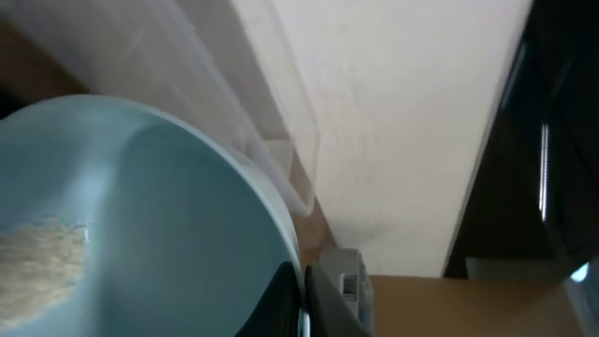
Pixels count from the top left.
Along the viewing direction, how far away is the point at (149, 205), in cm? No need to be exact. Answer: 14 centimetres
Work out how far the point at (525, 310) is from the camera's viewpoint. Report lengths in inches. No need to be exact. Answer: 40 inches
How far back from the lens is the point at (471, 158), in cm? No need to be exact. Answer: 60 centimetres
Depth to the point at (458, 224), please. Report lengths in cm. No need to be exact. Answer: 83 centimetres
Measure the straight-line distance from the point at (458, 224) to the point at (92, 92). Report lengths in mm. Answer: 869 millimetres
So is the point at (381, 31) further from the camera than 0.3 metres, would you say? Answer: yes
